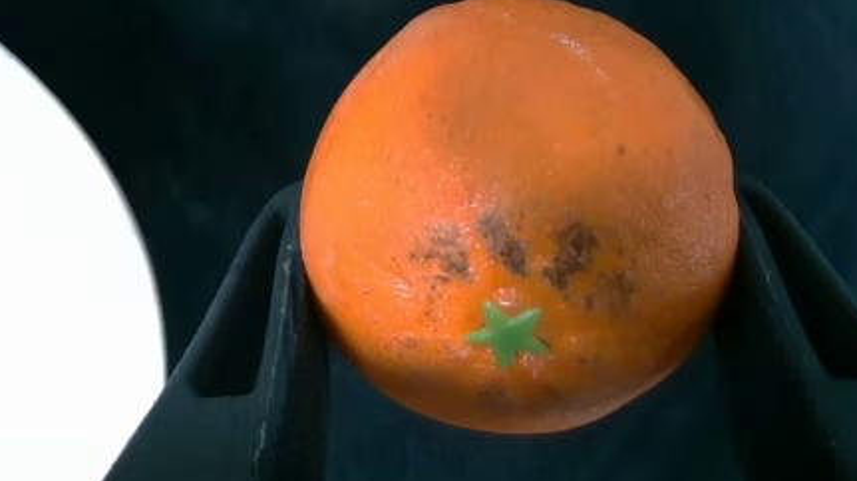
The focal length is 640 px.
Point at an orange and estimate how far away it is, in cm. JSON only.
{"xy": [519, 211], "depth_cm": 7.7}
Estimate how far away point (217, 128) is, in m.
0.181
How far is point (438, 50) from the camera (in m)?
0.087
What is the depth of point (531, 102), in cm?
8.1
